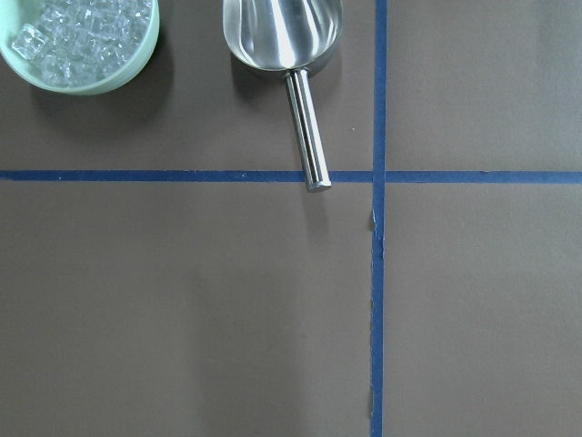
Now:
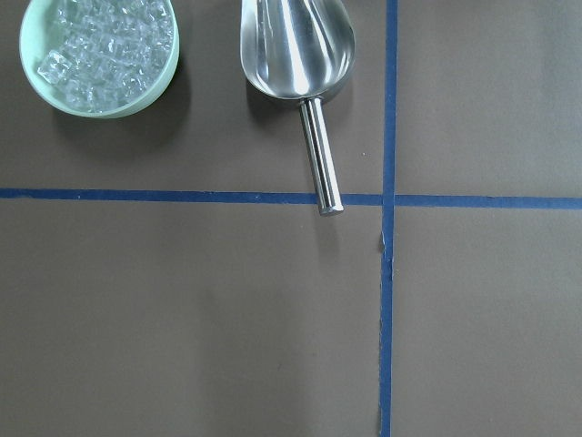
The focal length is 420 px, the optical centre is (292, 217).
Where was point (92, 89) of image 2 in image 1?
[69, 65]
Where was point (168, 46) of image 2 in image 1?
[148, 19]
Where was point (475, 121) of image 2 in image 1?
[467, 94]
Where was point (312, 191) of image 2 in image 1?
[299, 169]
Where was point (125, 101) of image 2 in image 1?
[104, 76]
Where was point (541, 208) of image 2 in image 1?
[536, 183]
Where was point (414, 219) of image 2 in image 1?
[405, 196]
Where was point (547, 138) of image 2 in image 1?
[543, 111]
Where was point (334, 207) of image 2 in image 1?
[321, 182]
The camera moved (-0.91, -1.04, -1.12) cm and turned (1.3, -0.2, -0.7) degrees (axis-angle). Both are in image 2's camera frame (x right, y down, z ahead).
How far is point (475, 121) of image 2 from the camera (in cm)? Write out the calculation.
In image 1: (467, 94)
Lens distortion: small
Corrected for the turn = (467, 94) rotated by (-1.3, 0.2, 0.7) degrees = (469, 106)
Shift in y = 106 - 121 = -15 px
Pixels from centre = 106 - 217 = -111 px
Depth = (focal length · move down - pixels from centre · move ahead) / shift = (420 · (-1.04) - (-111) · (-1.12)) / (-15) = (-436.8 - 124.32) / (-15) = -561.12 / (-15) = 37.4 cm
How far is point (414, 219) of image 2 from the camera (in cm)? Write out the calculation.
In image 1: (405, 196)
Lens distortion: small
Corrected for the turn = (405, 196) rotated by (-1.3, 0.2, 0.7) degrees = (407, 207)
Shift in y = 207 - 219 = -12 px
Pixels from centre = 207 - 217 = -10 px
Depth = (focal length · move down - pixels from centre · move ahead) / shift = (420 · (-1.04) - (-10) · (-1.12)) / (-12) = (-436.8 - 11.2) / (-12) = -448 / (-12) = 37.3 cm
